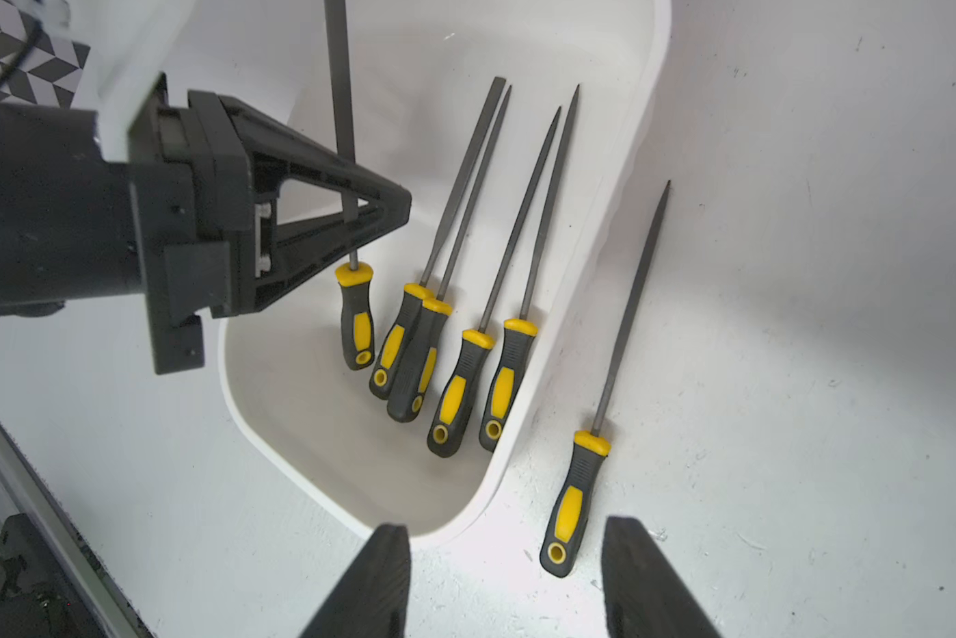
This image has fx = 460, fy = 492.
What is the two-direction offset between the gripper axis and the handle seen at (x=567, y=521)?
4.1 centimetres to the right, 9.6 centimetres down

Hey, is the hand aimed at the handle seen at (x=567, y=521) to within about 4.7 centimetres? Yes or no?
no

